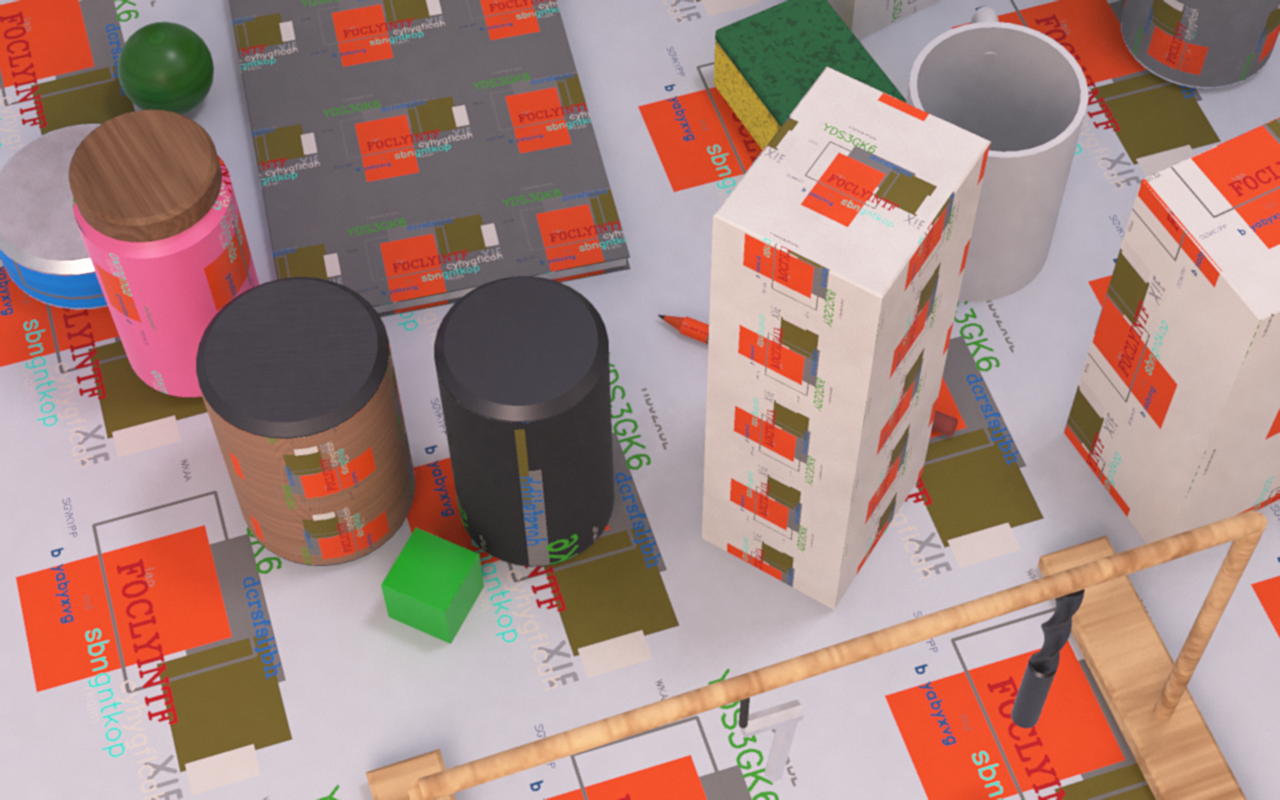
camera to the can seen at (308, 419) distance pls
(in cm)
78.8

Which of point (845, 362) and the ball seen at (166, 68) is the camera farther from?
ball seen at (166, 68)

Depth of point (794, 253) from the viewer, in cm?
68.9

Under 33 centimeters from the camera, the jar seen at (160, 238)? (Y/N)
N.

Let me know the depth of point (458, 42). (in cm)
102.2

How far away from the viewer does point (1131, 731) sit, in cm?
82.5

Depth of point (498, 245) from the viewer, in cm?
95.6

What depth would a depth sensor at the camera report for point (437, 419), in cm?
91.8

